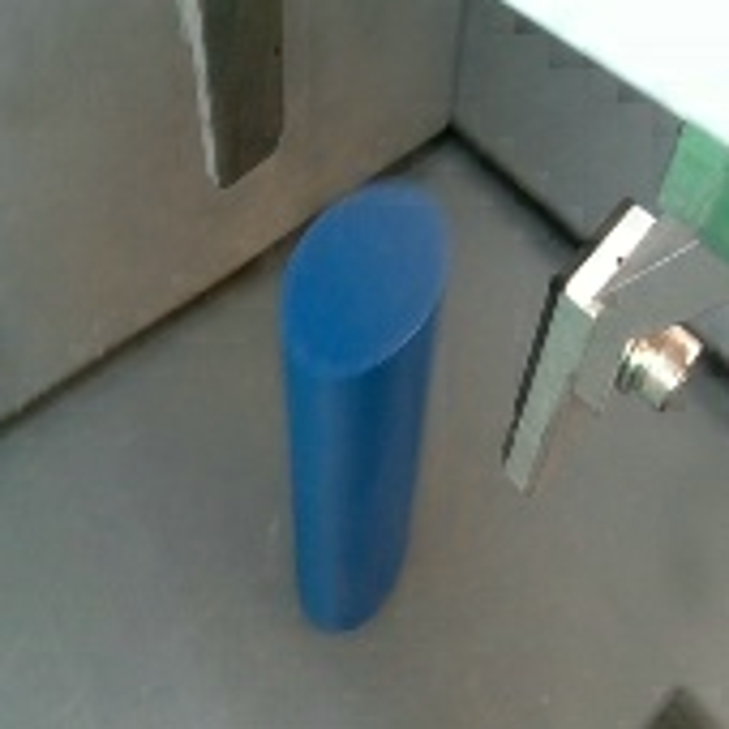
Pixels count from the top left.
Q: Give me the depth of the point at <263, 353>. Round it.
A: It's 28 cm away.
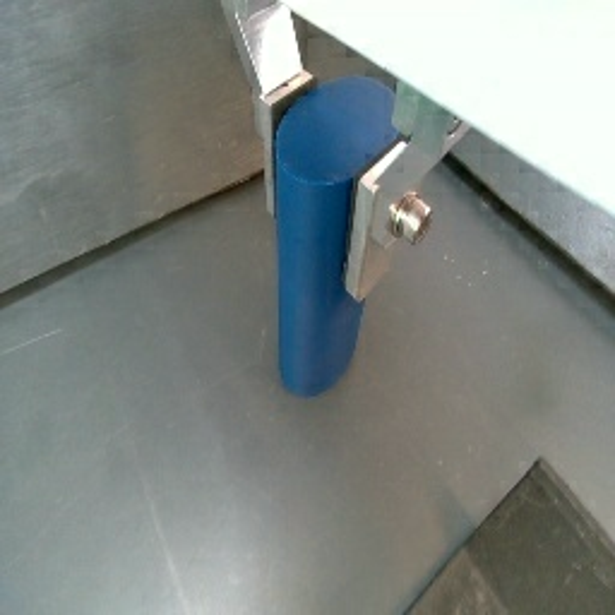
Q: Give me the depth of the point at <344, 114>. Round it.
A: It's 14 cm away.
